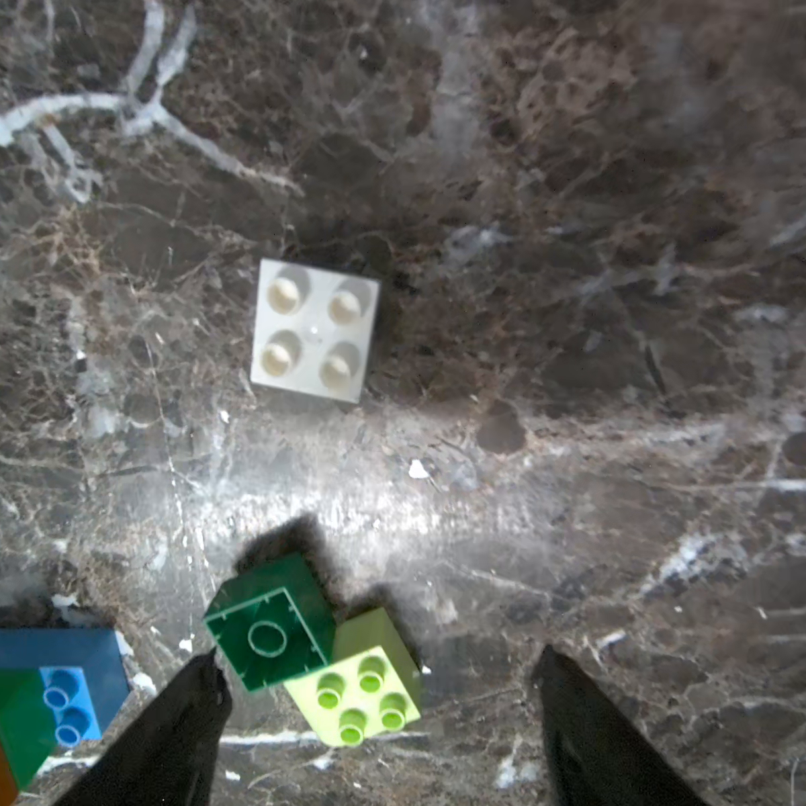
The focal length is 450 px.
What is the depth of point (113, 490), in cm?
16.2
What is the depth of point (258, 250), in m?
0.137
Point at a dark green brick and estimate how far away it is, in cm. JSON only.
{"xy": [271, 632], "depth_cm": 15.4}
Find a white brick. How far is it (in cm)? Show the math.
Pixel: (315, 330)
Edges: (254, 321), (370, 342)
Apparent size = √((370 − 254)² + (342 − 321)²) = 118 px
Real size ≈ 3.2 cm
Depth = focal length × real size / apparent size = 450 × 3.2 / 118 = 12.2 cm
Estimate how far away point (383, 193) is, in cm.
13.1
